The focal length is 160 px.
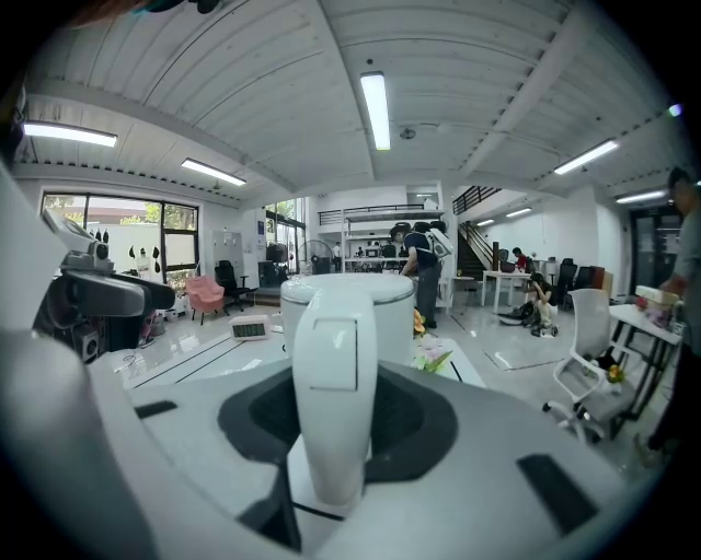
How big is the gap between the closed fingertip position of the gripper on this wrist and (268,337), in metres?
0.507

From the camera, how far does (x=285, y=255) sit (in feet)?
17.231

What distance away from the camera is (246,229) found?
432.5cm

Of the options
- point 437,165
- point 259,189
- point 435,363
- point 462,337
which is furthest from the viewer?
point 259,189

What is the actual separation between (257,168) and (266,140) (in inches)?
28.11

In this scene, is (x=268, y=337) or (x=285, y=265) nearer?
(x=268, y=337)

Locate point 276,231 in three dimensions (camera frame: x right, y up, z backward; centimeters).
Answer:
(-213.8, 156.5, -505.9)

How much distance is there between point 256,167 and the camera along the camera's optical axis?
94.77 inches

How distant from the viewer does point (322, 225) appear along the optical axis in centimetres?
583.3

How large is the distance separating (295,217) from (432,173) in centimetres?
440.8

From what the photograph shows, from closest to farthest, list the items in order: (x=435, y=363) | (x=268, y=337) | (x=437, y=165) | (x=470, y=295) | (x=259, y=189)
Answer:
(x=435, y=363), (x=268, y=337), (x=437, y=165), (x=470, y=295), (x=259, y=189)

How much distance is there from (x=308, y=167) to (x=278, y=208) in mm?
2624

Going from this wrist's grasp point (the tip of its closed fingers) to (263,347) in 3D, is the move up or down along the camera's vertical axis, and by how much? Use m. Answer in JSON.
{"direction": "down", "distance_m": 0.161}

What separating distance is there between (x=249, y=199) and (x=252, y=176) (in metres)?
1.248

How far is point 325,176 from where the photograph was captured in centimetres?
319.7

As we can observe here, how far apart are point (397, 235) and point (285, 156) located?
2.368 meters

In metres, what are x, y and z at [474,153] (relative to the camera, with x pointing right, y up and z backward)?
(2.215, 2.110, -1.920)

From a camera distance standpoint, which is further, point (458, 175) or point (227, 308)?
point (227, 308)

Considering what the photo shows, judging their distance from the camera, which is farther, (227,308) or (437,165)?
(227,308)

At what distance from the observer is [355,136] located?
1932mm

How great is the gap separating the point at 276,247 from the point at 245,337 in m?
4.993

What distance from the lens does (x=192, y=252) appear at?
3222mm

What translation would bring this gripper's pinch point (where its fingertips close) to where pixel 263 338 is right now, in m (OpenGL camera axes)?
(-0.261, -0.149, -0.408)

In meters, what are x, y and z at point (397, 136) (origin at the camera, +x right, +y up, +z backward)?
(0.797, 2.095, -1.902)

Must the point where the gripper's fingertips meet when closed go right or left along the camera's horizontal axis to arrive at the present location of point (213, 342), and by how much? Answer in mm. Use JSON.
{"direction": "left", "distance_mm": 436}

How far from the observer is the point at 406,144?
2.084 m

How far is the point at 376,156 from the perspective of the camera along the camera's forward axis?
8.139 feet
